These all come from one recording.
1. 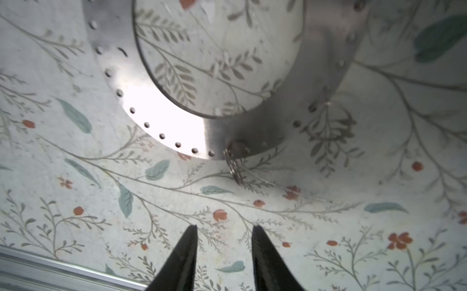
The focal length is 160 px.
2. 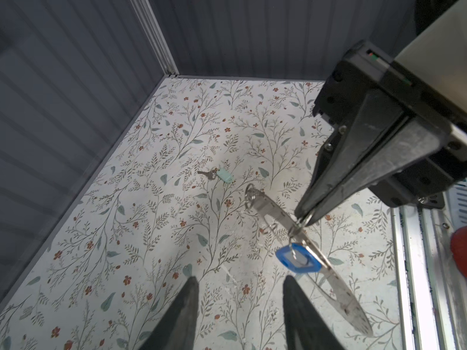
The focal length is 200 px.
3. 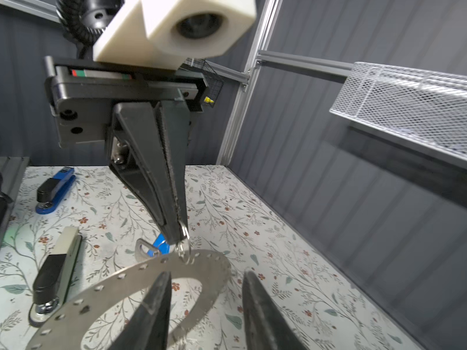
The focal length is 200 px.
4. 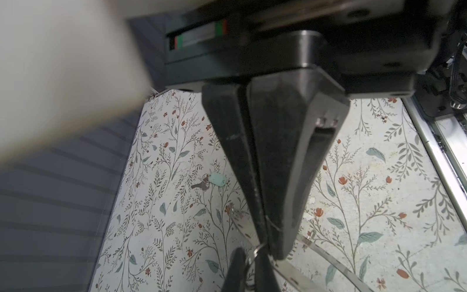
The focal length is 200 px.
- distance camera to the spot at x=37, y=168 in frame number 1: 123 millimeters.
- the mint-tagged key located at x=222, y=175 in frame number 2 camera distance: 476 millimeters.
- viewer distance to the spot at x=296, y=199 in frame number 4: 90 millimeters.
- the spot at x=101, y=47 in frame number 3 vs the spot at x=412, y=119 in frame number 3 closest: The spot at x=101, y=47 in frame number 3.
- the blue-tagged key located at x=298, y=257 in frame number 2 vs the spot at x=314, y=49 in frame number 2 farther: The spot at x=314, y=49 in frame number 2.
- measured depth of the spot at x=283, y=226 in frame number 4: 82 millimeters.
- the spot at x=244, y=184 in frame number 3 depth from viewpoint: 857 millimeters.
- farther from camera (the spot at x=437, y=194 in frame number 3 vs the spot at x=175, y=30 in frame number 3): The spot at x=437, y=194 in frame number 3.
